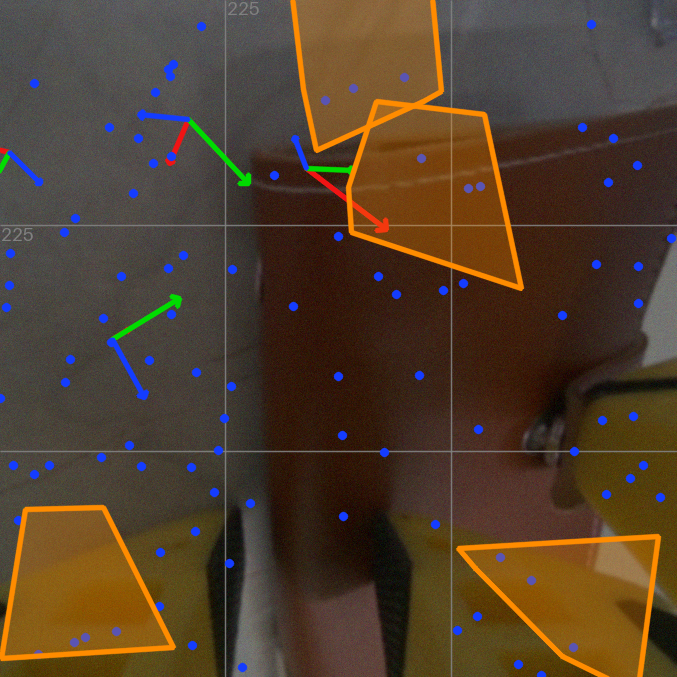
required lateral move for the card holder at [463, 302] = right
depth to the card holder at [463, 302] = 3 inches
